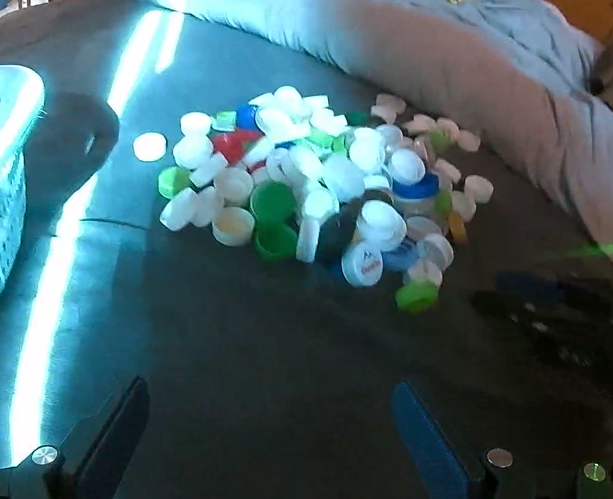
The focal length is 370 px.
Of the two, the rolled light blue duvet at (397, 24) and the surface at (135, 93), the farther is the rolled light blue duvet at (397, 24).
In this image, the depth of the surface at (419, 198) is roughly 11.6 inches.
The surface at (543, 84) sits 16.0 inches from the camera.
